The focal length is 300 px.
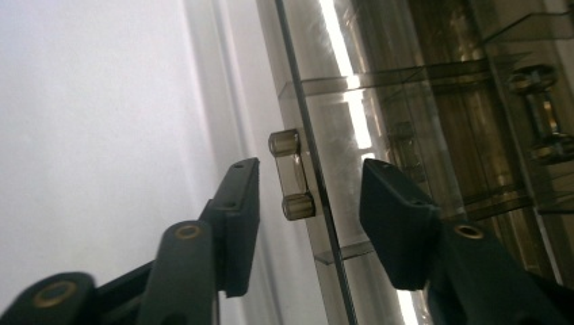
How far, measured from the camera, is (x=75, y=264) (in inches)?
4.86

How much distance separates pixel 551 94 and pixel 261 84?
124mm

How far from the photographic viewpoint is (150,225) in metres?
0.135

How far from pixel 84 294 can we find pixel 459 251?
0.074m

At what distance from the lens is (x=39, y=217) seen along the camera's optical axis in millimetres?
123

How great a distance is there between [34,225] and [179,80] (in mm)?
89

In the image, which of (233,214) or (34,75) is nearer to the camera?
(233,214)

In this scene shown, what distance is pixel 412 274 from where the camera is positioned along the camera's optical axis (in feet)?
0.240

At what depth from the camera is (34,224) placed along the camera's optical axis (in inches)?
4.79

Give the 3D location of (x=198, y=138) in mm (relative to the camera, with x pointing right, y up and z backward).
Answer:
(-44, 12, -148)

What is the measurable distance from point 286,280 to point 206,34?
0.137 metres

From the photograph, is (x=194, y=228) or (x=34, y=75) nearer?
(x=194, y=228)

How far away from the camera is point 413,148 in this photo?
15.8 cm

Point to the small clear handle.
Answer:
(291, 175)

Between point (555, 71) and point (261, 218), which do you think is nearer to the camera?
point (555, 71)

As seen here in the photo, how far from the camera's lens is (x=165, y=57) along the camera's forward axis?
15.0cm

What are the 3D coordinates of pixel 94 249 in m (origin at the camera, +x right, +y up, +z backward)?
(-0.083, -0.038, -0.126)

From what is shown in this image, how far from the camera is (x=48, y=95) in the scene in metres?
0.131
